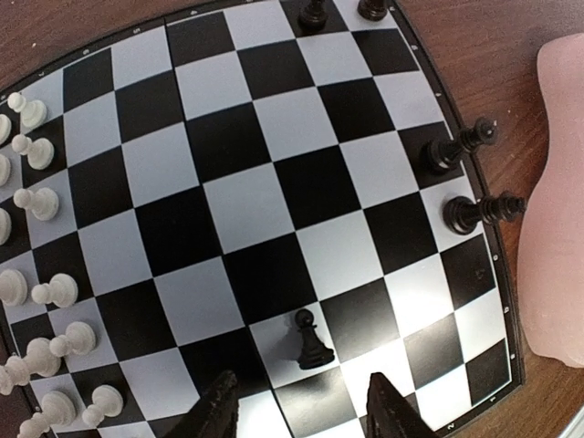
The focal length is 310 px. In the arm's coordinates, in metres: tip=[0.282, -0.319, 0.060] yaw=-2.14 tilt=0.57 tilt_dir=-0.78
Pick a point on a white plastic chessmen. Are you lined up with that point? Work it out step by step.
White plastic chessmen: pixel (59, 292)
Spot straight below the gripper: (295, 366)
Gap right in the image ≈ -0.105 m
Gap up in the image ≈ 0.025 m
Image right, in the arm's axes = (cos(yaw), sin(yaw)) = (cos(-2.14), sin(-2.14)) = (-0.539, -0.842)
Image up, in the arm's axes = (-sin(yaw), cos(yaw)) = (0.842, -0.539)
Move = gap right × image right + gap up × image up = -0.105 × (-0.539, -0.842) + 0.025 × (0.842, -0.539) = (0.078, 0.075) m
Goal = tip + move = (0.282, -0.319) + (0.078, 0.075) = (0.360, -0.244) m
Distance to move = √(0.078² + 0.075²) = 0.108 m
Lined up (within 0.02 m)? 0.108 ≥ 0.02, so no
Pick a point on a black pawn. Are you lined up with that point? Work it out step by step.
Black pawn: pixel (317, 355)
Spot straight below the gripper: (295, 366)
Gap right in the image ≈ 0.007 m
Gap up in the image ≈ 0.006 m
Image right, in the arm's axes = (cos(yaw), sin(yaw)) = (cos(-2.14), sin(-2.14)) = (-0.539, -0.842)
Image up, in the arm's axes = (-sin(yaw), cos(yaw)) = (0.842, -0.539)
Move = gap right × image right + gap up × image up = 0.007 × (-0.539, -0.842) + 0.006 × (0.842, -0.539) = (0.001, -0.009) m
Goal = tip + move = (0.282, -0.319) + (0.001, -0.009) = (0.283, -0.328) m
Distance to move = √(0.001² + (-0.009)²) = 0.009 m
Lined up (within 0.02 m)? 0.009 < 0.02, so yes
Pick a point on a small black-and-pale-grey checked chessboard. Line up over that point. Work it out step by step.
Small black-and-pale-grey checked chessboard: pixel (242, 182)
Spot straight below the gripper: (295, 366)
Gap right in the image ≈ -0.024 m
Gap up in the image ≈ 0.076 m
Image right, in the arm's axes = (cos(yaw), sin(yaw)) = (cos(-2.14), sin(-2.14)) = (-0.539, -0.842)
Image up, in the arm's axes = (-sin(yaw), cos(yaw)) = (0.842, -0.539)
Move = gap right × image right + gap up × image up = -0.024 × (-0.539, -0.842) + 0.076 × (0.842, -0.539) = (0.077, -0.021) m
Goal = tip + move = (0.282, -0.319) + (0.077, -0.021) = (0.359, -0.340) m
Distance to move = √(0.077² + (-0.021)²) = 0.080 m
Already lined up (within 0.02 m)? 0.080 ≥ 0.02, so no
